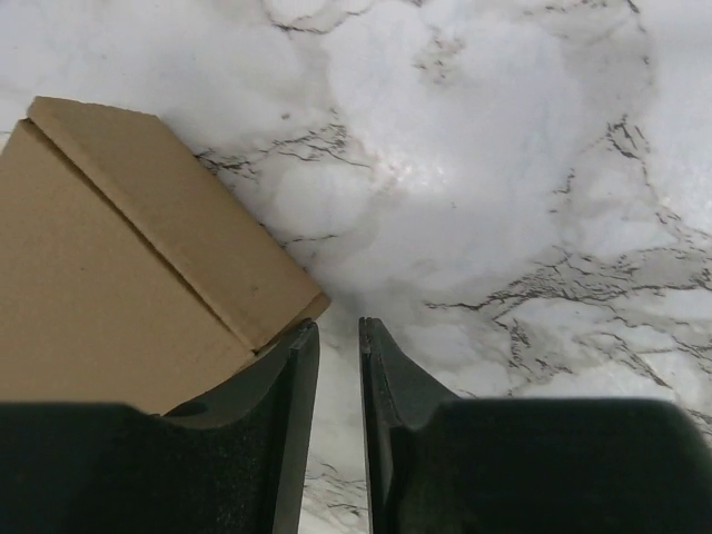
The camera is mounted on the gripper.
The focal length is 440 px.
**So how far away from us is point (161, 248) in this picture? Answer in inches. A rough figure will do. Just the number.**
5

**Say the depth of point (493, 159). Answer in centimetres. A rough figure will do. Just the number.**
14

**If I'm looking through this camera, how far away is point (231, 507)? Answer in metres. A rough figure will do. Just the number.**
0.06

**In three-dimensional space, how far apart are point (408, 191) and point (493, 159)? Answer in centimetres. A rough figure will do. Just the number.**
3

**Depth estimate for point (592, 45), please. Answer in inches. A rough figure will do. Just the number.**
5

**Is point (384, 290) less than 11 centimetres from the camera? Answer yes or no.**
no

